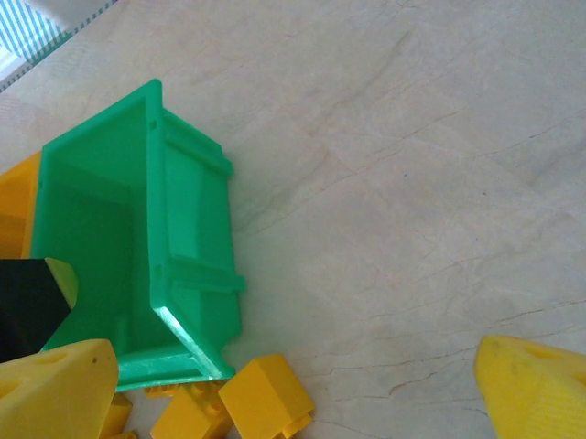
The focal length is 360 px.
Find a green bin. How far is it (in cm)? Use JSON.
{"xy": [133, 209], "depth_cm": 29.3}
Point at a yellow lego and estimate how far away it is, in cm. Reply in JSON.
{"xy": [267, 401], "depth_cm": 19.2}
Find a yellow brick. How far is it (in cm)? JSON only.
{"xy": [196, 415], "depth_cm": 21.2}
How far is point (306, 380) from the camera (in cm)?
21.8
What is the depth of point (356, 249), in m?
0.222
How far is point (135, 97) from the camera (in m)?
0.226
